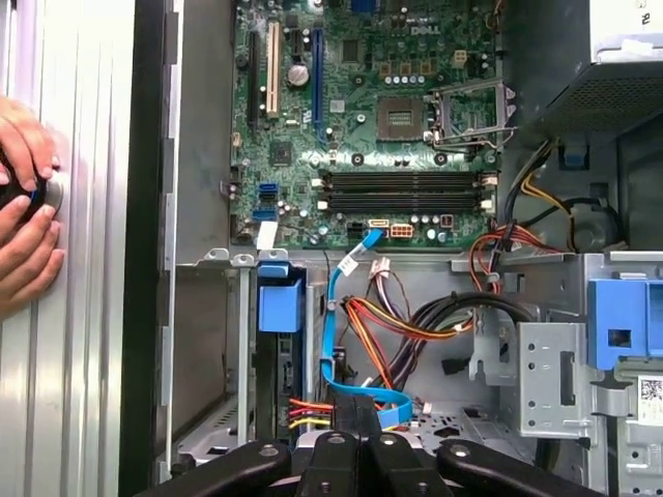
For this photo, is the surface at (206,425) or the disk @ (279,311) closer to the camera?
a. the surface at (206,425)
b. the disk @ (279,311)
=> b
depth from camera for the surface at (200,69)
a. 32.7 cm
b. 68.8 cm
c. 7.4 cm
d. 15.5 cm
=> a
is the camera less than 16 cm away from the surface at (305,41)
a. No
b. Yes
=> a
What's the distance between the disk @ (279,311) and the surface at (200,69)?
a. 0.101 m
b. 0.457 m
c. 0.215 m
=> c
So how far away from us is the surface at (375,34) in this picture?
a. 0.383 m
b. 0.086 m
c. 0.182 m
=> a
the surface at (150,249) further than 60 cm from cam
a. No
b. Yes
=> a
